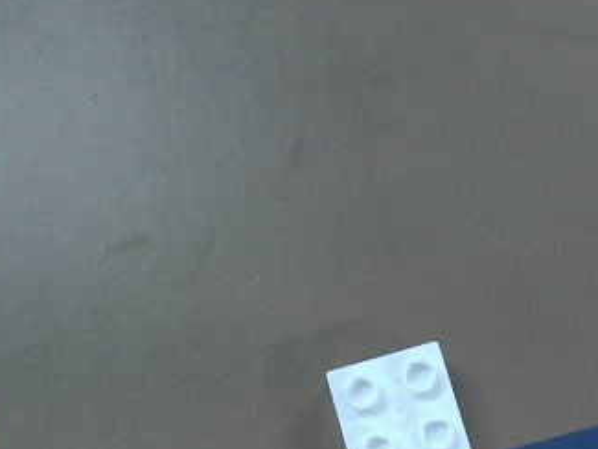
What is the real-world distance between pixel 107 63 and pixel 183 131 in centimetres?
3.4

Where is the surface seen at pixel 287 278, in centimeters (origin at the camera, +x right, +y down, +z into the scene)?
(-0.3, 1.6, 25.8)

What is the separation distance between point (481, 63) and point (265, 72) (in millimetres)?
68

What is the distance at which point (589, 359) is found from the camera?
24.4cm

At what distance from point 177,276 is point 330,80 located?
0.078m

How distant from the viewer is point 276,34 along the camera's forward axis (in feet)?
0.921

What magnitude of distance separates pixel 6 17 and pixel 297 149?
0.347ft

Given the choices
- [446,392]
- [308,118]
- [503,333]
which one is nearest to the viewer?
[446,392]

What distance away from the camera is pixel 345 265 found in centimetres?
25.7

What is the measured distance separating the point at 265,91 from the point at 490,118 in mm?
71

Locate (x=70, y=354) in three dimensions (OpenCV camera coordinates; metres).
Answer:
(-0.068, 0.039, 0.256)

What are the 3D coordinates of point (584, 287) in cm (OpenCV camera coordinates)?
(8.5, 1.9, 25.0)

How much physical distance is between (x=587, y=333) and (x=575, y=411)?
0.076 ft

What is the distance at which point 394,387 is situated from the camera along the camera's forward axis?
22.6 centimetres

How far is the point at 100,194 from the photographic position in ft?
0.884

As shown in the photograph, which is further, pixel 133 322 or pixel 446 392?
pixel 133 322

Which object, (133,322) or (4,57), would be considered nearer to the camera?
(133,322)

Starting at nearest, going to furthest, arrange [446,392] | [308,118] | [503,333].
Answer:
[446,392] < [503,333] < [308,118]

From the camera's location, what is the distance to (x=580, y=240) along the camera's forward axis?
0.254 meters

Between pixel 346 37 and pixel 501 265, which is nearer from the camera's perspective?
pixel 501 265

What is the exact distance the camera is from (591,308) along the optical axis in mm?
248

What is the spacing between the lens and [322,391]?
24.7cm

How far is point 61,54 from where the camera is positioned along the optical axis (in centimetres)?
28.4
